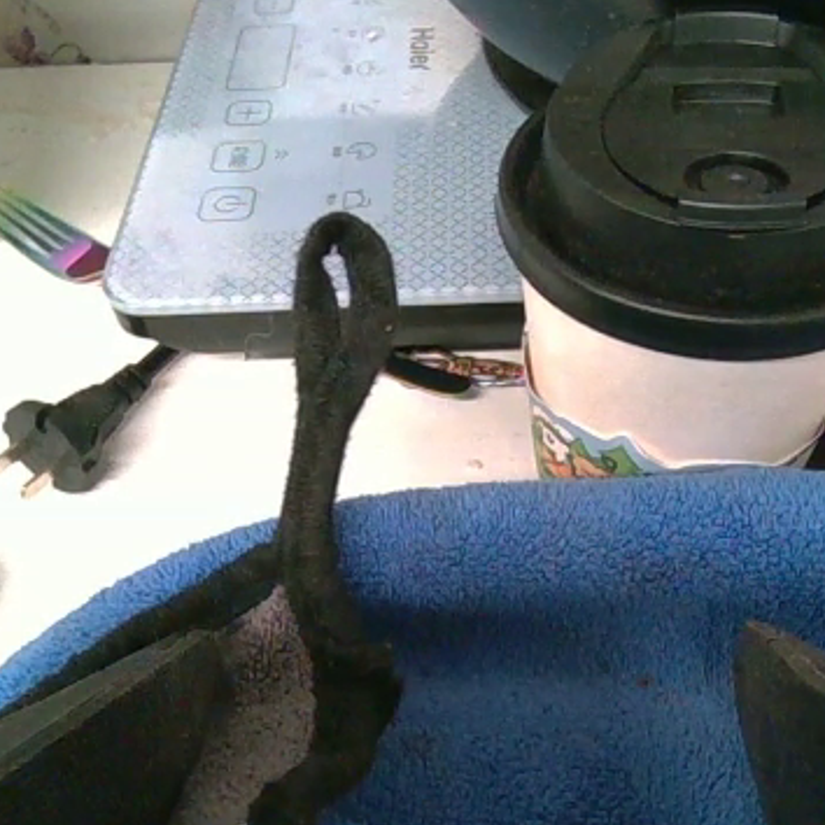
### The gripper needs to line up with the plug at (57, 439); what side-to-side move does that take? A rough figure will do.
12 cm to the left

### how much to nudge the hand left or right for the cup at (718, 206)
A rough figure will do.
5 cm to the right

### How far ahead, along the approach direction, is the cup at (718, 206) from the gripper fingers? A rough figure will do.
6 cm

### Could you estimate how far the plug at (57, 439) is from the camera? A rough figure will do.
27 cm

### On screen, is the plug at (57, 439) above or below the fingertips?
above

